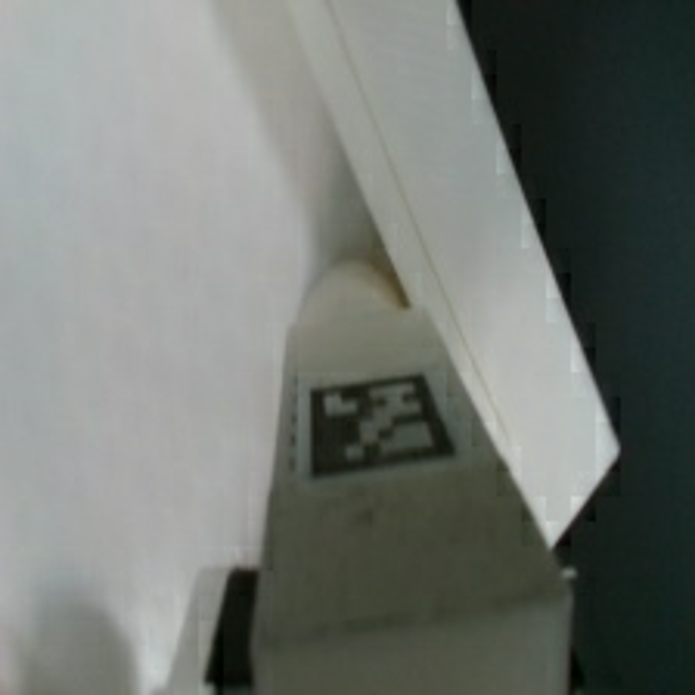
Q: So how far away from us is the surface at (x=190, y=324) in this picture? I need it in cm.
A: Around 13.0cm.
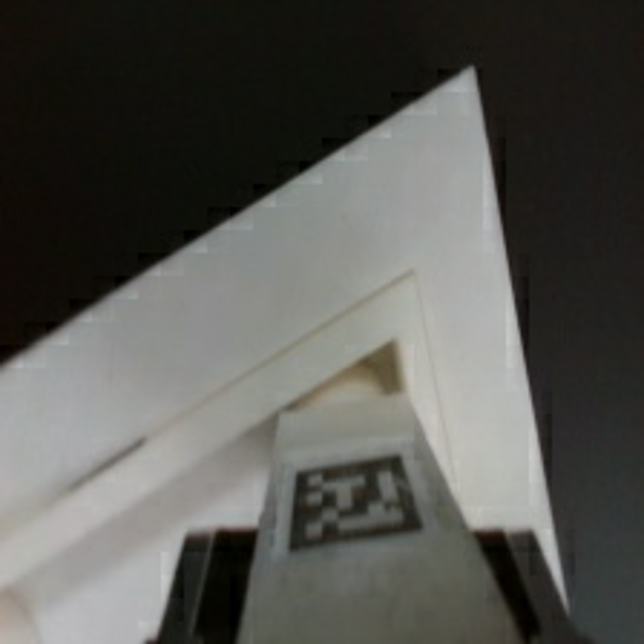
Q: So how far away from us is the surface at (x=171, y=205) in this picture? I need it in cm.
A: Around 13.1cm.
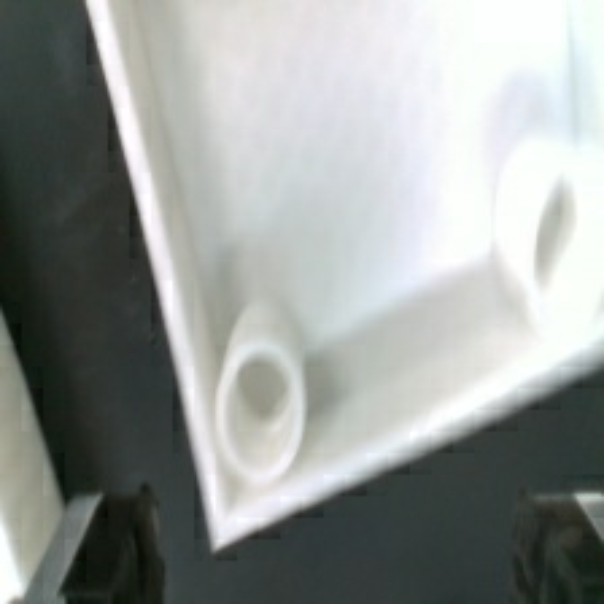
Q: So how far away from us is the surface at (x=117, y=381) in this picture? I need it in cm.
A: Around 18.1cm.
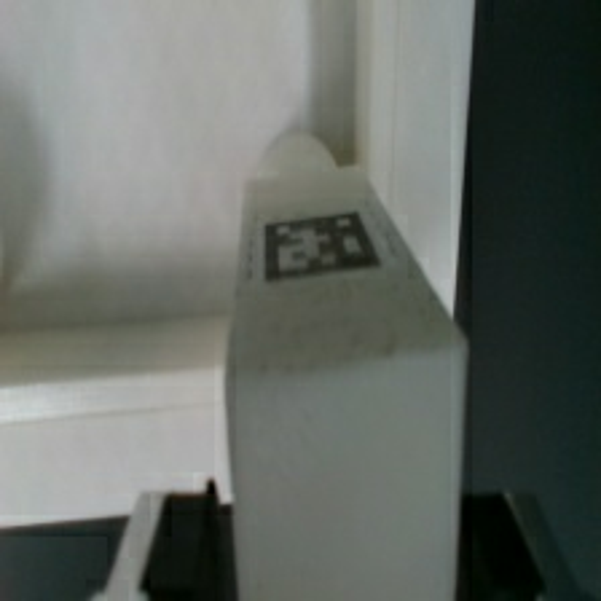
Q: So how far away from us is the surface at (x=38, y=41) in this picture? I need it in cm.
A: Around 12.7cm.
